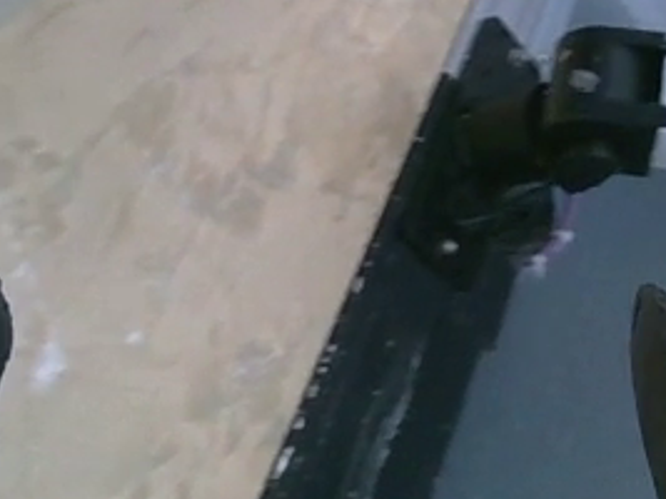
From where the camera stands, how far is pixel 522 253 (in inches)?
28.75

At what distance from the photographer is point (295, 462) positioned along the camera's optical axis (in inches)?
23.07

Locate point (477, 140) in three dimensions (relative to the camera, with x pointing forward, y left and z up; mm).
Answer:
(678, -92, 70)

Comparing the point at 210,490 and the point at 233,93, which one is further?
the point at 233,93

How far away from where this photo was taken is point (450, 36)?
2.402ft

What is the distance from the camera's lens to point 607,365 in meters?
0.810

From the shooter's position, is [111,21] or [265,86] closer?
[111,21]

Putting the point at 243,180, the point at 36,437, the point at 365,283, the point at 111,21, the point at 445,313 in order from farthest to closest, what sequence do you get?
the point at 445,313 > the point at 365,283 > the point at 243,180 > the point at 111,21 > the point at 36,437

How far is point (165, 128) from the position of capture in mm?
549

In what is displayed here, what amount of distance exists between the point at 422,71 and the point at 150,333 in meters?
0.279

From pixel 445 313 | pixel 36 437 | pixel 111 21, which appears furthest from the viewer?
pixel 445 313

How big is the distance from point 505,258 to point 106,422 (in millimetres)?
320

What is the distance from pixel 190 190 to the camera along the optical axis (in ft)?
1.830

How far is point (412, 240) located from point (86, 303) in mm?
230

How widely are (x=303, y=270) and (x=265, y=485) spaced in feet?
0.382

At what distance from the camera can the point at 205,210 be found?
22.19 inches

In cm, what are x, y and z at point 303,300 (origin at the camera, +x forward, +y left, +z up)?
(60.6, 1.6, -2.7)

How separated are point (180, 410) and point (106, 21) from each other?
0.195 m

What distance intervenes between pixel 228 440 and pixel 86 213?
13.8cm

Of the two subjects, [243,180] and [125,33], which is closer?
[125,33]

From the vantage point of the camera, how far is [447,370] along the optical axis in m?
0.676

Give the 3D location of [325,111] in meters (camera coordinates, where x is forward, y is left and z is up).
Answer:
(0.633, 0.004, 0.083)

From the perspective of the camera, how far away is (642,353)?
14.2cm
